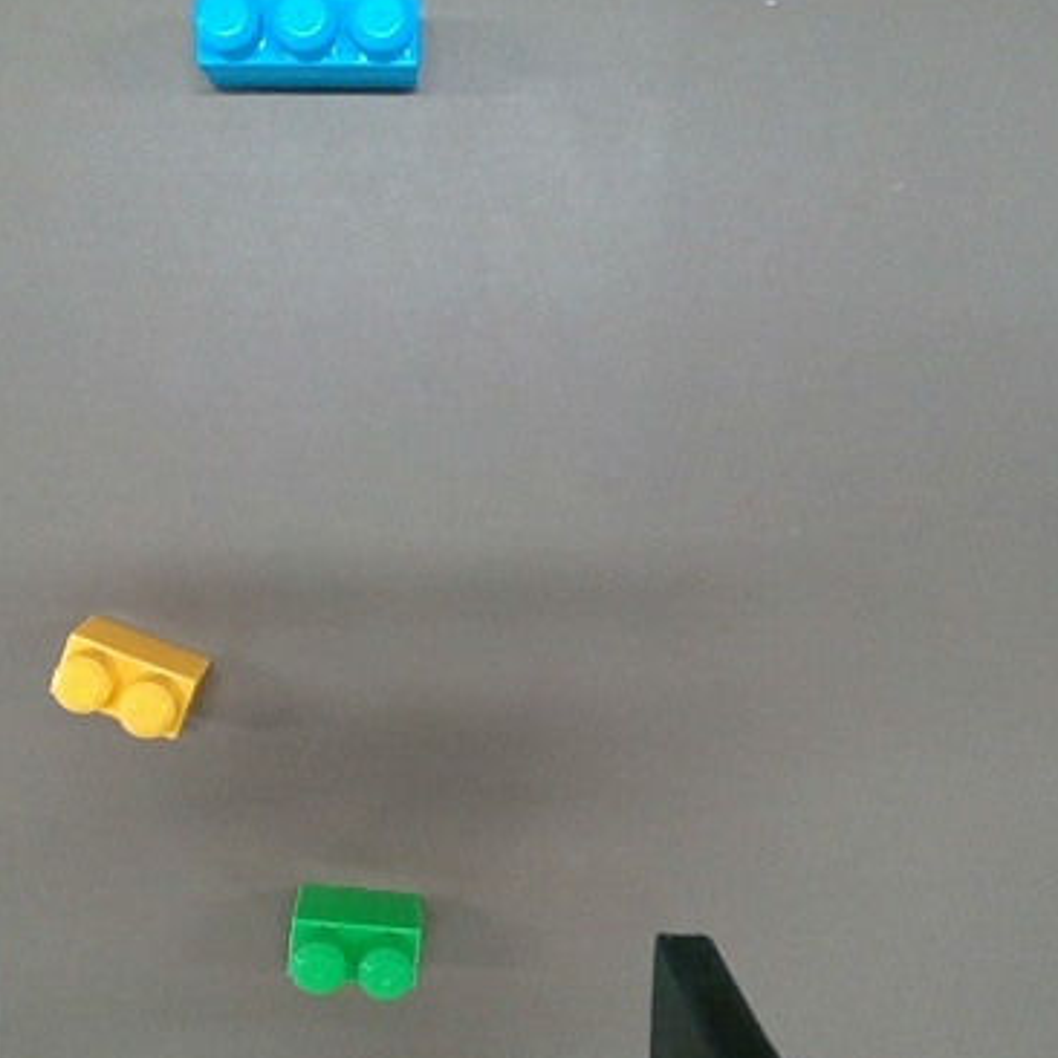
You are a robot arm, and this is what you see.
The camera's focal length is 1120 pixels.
Need depth of the green brick seen at (354, 935) from the camera. 21.0 inches.
Please work out how wide the green brick seen at (354, 935) is. 2.4 inches.
distance from the green brick seen at (354, 935) to the block seen at (296, 33)? 15.9 inches.
Camera-to-block seen at (296, 33) range? 18.0 inches.
